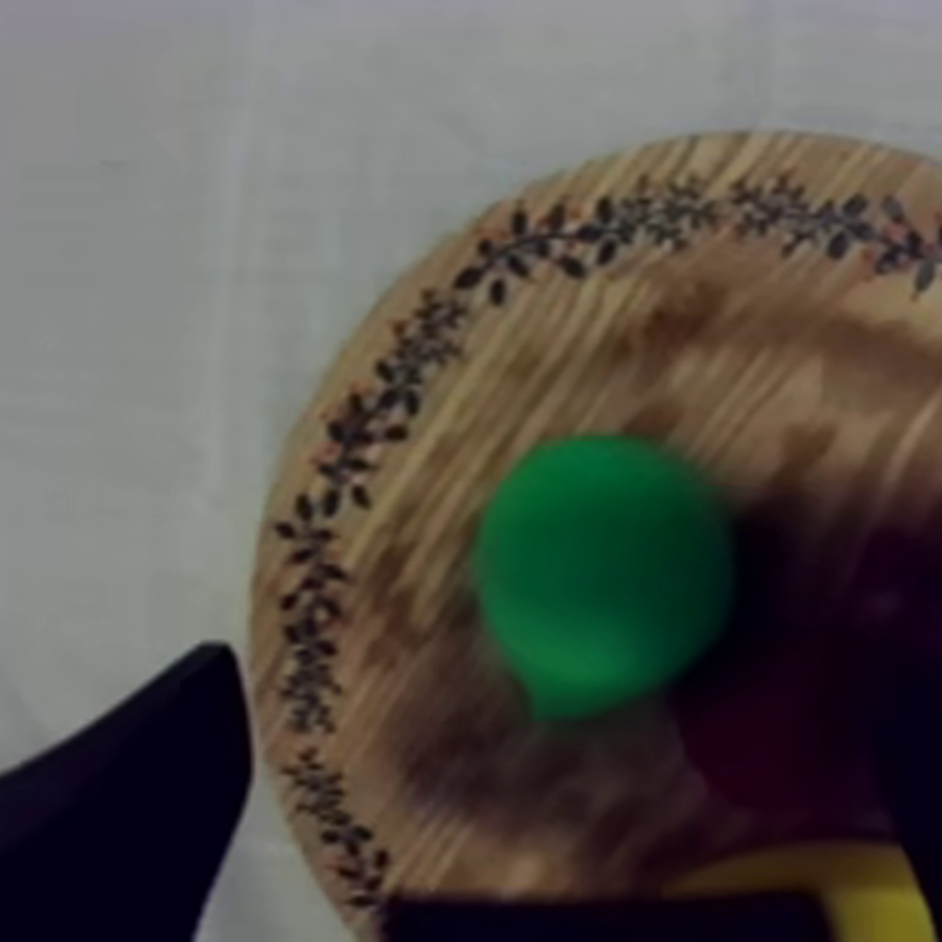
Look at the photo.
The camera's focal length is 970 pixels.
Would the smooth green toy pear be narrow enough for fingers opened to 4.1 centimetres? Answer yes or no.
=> No.
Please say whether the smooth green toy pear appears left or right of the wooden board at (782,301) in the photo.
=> Left.
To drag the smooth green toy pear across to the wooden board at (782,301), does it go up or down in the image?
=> Up.
